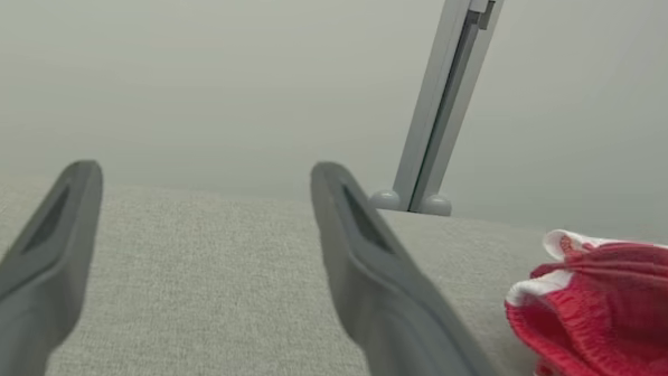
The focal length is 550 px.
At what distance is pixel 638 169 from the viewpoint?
821 mm

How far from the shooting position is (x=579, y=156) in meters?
0.801

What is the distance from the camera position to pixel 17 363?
0.062 metres

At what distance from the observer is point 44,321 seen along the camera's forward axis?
0.228 feet

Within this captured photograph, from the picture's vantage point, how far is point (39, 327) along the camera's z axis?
0.223 ft

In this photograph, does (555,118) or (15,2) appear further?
(555,118)

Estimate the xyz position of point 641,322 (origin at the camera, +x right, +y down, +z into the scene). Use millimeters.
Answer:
(132, 58, 275)

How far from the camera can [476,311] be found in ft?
1.165

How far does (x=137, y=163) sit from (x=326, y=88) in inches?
10.83

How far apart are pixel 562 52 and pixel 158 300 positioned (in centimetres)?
60.9

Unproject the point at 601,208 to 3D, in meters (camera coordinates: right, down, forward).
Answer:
(0.362, 0.025, 0.847)

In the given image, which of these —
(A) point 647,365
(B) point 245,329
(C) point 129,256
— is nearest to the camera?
(A) point 647,365

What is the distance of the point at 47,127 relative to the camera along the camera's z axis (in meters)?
0.675

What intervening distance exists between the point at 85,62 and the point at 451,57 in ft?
1.510

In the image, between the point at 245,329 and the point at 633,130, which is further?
the point at 633,130

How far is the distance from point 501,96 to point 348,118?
19.3 centimetres

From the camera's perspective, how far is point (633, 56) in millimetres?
739

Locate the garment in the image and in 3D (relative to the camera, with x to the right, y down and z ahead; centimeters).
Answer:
[639,336], at (13.2, 6.4, 27.6)
